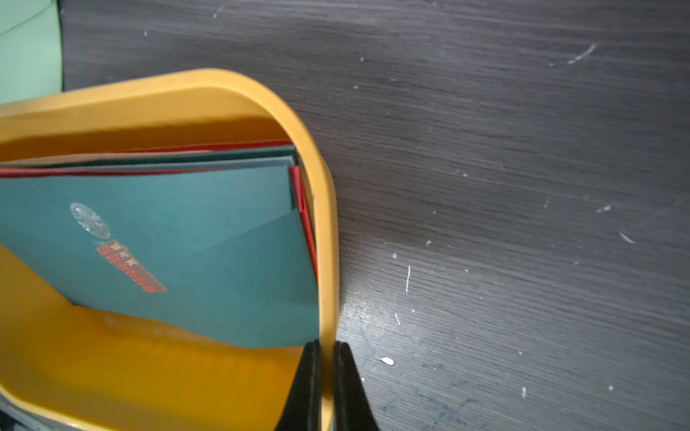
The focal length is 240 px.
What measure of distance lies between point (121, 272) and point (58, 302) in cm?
8.8

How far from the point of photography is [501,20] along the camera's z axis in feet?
0.399

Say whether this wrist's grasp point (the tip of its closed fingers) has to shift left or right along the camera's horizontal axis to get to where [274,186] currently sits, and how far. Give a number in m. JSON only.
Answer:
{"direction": "left", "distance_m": 0.023}

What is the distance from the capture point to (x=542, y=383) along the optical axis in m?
0.143

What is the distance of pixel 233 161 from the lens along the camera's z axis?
0.290 ft

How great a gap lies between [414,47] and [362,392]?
0.498 feet

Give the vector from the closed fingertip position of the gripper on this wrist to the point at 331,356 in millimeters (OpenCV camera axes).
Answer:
(-2, -4, -9)

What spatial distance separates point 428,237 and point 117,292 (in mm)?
196

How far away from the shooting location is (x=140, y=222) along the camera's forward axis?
0.369ft

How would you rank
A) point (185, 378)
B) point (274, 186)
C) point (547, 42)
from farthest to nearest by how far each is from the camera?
point (185, 378), point (547, 42), point (274, 186)

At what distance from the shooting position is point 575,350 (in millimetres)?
136

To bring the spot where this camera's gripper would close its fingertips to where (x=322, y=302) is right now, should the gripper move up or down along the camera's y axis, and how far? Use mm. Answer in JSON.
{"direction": "up", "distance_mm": 22}

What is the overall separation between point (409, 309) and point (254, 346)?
97mm

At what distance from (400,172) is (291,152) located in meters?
0.080

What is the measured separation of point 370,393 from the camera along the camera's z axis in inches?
6.72

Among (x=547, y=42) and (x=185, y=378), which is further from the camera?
(x=185, y=378)

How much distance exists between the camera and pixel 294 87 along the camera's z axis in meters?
0.151

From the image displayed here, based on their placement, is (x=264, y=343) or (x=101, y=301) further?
(x=101, y=301)

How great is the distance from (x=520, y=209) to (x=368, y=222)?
0.084 metres

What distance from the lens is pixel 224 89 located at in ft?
0.273

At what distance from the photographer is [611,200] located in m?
0.122

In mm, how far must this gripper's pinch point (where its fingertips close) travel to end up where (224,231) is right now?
67

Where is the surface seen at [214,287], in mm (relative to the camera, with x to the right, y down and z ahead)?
(-63, 34, 126)

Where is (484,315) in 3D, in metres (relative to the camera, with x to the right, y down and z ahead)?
(0.090, 0.055, 0.145)

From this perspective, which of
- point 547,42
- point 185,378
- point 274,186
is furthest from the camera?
point 185,378

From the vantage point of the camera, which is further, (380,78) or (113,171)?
(380,78)

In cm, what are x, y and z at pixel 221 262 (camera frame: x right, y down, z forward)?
(-5.4, 2.0, 11.5)
